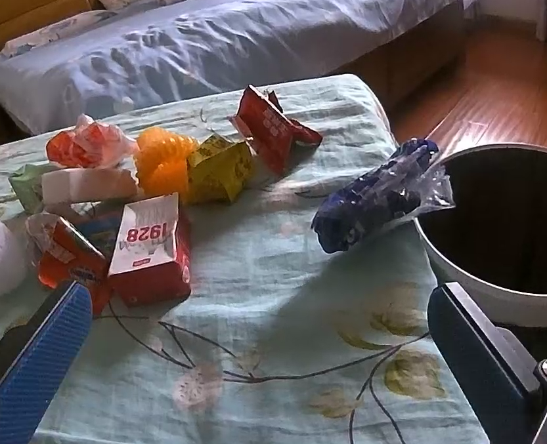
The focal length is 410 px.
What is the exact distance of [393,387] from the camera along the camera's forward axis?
183mm

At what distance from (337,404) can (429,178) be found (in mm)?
151

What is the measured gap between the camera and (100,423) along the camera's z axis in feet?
0.62

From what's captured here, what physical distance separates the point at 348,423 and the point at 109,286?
18.8 cm

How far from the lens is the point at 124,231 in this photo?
11.03 inches

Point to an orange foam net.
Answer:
(164, 157)

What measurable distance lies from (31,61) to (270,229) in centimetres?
132.6

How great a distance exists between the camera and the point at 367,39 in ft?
3.49

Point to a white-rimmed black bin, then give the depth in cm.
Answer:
[526,229], 36.3 cm

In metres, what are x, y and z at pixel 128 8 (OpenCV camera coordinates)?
(-0.889, -1.284, 2.107)

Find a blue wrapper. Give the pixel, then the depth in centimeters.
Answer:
[380,206], 24.0 centimeters

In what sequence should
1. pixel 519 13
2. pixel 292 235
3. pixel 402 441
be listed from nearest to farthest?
pixel 402 441 < pixel 292 235 < pixel 519 13

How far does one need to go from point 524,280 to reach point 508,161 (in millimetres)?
132

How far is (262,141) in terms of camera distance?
353mm

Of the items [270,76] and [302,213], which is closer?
[302,213]

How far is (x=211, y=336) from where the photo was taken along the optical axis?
22.9 centimetres

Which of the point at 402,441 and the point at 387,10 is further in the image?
the point at 387,10

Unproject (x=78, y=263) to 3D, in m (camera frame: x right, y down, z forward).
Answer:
(-0.139, 0.033, 0.266)

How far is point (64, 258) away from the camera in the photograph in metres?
0.26

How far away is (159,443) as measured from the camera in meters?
0.18
